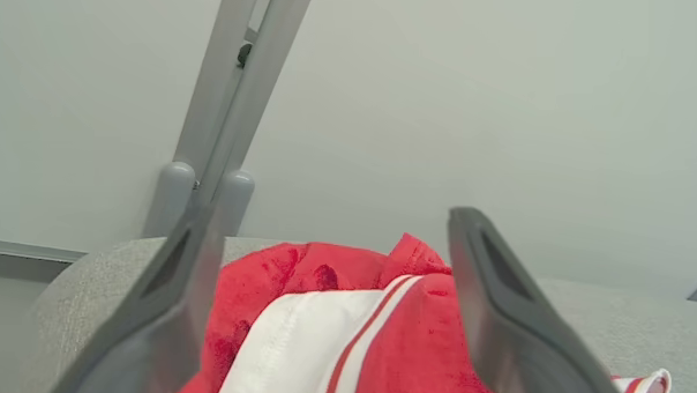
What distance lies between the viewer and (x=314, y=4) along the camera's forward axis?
569mm

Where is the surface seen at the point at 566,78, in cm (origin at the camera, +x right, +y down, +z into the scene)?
(26.5, -14.5, 70.2)

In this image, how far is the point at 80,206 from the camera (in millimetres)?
636

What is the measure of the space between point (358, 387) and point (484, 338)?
0.129 meters

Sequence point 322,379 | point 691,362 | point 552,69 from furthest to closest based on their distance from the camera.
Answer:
point 552,69 → point 691,362 → point 322,379

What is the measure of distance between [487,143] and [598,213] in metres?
0.262

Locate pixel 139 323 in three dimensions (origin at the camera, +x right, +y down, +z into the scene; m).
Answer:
(-0.030, 0.018, 0.079)

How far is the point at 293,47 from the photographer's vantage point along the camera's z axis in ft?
1.943

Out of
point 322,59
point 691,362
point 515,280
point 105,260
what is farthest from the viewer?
point 322,59

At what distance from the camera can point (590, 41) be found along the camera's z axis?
2.220 feet

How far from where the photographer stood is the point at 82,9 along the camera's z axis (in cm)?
50.7

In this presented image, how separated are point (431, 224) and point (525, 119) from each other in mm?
190

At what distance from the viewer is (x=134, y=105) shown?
22.82 inches

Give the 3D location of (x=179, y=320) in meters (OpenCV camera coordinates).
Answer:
(-0.025, 0.018, 0.083)

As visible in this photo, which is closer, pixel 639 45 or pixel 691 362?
pixel 691 362

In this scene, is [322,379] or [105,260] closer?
[322,379]

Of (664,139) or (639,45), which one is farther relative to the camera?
(664,139)

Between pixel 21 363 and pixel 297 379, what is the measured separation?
0.178m

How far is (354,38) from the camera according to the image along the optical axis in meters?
0.602

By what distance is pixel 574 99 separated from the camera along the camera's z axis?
0.729 m

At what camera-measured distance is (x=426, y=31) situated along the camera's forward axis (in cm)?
61.7

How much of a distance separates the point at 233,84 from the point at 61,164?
0.677 feet

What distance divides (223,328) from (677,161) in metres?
0.795
